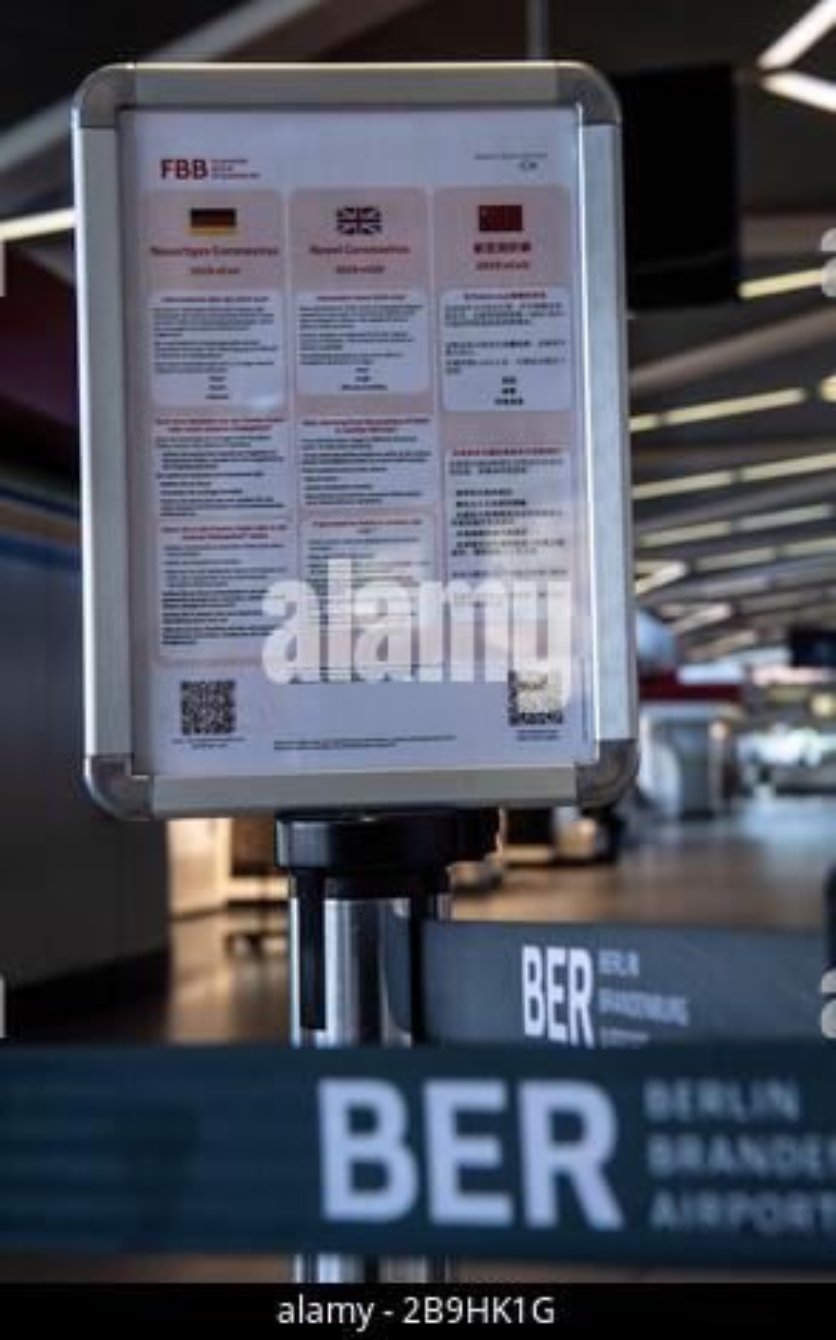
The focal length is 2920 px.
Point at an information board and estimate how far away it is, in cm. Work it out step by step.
Pixel: (355, 437)
Edges: (343, 67), (366, 802)
Span in pixels = sqrt((366 - 343)^2 + (802 - 67)^2) = 735 px
True span: about 32.2 cm
Depth = focal length * true span / span in pixels = 2920 * 32.2 / 735 = 127.9 cm
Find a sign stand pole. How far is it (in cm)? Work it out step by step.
Pixel: (352, 942)
Edges: (340, 1278), (375, 816)
Span in pixels = sqrt((375 - 340)^2 + (1278 - 816)^2) = 463 px
True span: about 20.4 cm
Depth = focal length * true span / span in pixels = 2920 * 20.4 / 463 = 128.7 cm
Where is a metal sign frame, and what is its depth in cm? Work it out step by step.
Pixel: (115, 434)
Edges: (332, 69), (355, 805)
Span in pixels = sqrt((355 - 332)^2 + (805 - 69)^2) = 736 px
True span: about 32.1 cm
Depth = focal length * true span / span in pixels = 2920 * 32.1 / 736 = 127.4 cm
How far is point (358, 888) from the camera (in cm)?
128.7
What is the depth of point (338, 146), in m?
1.283
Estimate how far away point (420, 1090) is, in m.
1.013
